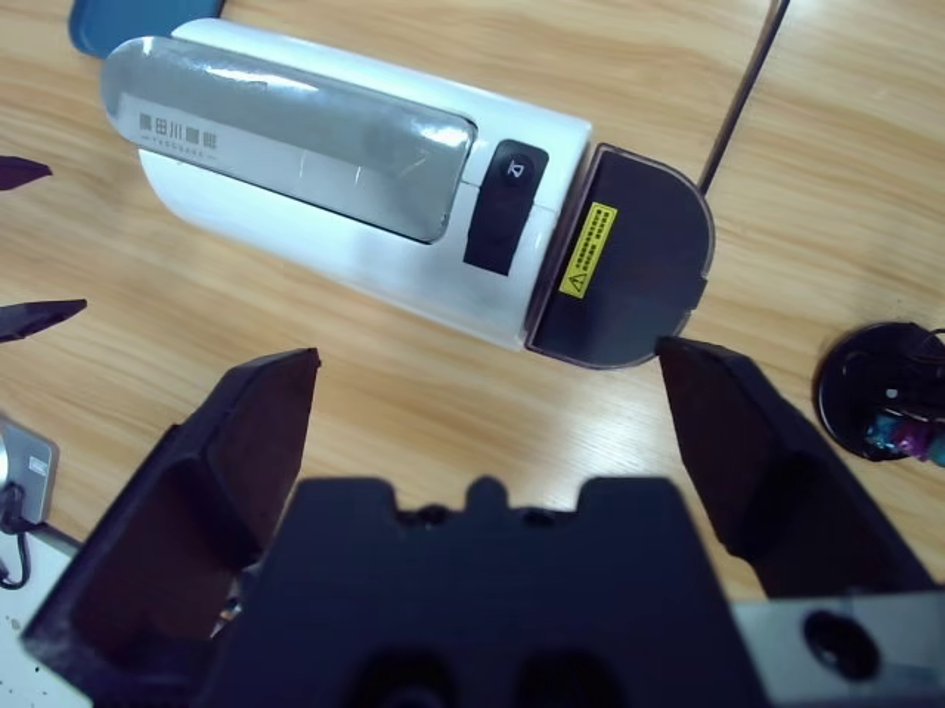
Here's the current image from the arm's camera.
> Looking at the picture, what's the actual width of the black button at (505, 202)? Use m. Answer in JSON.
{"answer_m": 0.020}
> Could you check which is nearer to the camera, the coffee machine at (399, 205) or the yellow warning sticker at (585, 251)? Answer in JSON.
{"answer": "coffee machine"}
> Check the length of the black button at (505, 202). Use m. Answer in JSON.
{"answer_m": 0.047}
